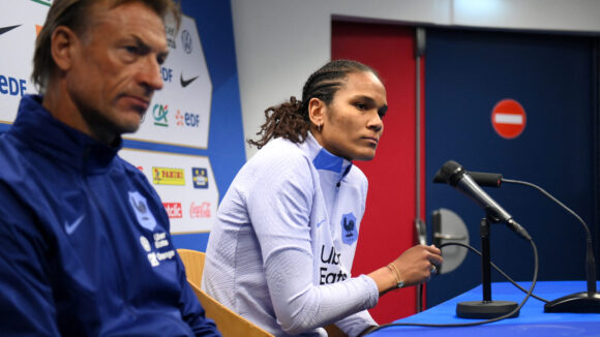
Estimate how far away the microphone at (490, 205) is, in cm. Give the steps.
Edges: (434, 176), (530, 237)
Physical size across the view ≈ 29.7 cm
Size in the image = √((530 − 434)² + (237 − 176)²) = 114 px
Focal length ≈ 610 px
Distance = focal length × physical size / size in the image = 610 × 29.7 / 114 = 158.9 cm
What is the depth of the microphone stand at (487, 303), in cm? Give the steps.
Edges: (482, 218), (510, 313)
Physical size across the view ≈ 23.9 cm
Size in the image = √((510 − 482)² + (313 − 218)²) = 99 px
Distance = focal length × physical size / size in the image = 610 × 23.9 / 99 = 147.3 cm
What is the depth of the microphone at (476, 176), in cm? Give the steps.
Edges: (434, 177), (501, 181)
Physical size across the view ≈ 18.3 cm
Size in the image = √((501 − 434)² + (181 − 177)²) = 67 px
Distance = focal length × physical size / size in the image = 610 × 18.3 / 67 = 166.6 cm
